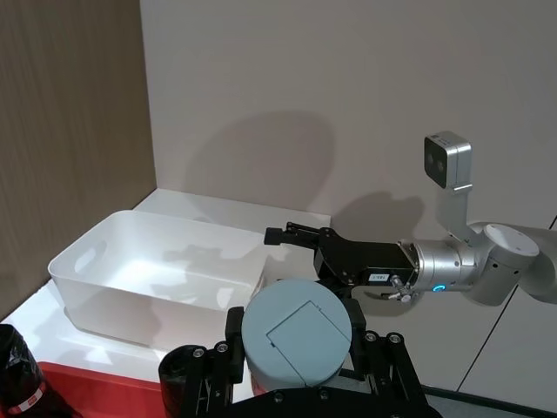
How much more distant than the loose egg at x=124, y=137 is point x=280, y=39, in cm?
not found
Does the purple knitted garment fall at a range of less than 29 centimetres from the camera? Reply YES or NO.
purple knitted garment not found
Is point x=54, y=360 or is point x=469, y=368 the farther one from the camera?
point x=469, y=368
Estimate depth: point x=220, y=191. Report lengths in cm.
94.4
